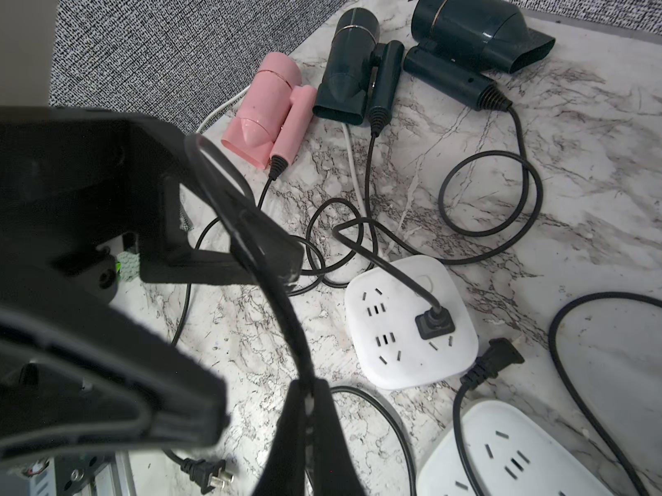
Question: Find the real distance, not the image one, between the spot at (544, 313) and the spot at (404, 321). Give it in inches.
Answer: 5 inches.

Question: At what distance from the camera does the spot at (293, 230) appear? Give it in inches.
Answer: 14 inches.

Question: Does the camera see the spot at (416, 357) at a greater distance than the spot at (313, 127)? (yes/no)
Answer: No.

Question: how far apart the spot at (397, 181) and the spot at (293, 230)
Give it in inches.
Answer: 6 inches.

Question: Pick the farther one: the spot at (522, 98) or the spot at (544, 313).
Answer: The spot at (522, 98).

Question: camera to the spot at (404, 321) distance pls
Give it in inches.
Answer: 10 inches.

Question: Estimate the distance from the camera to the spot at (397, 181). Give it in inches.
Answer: 13 inches.

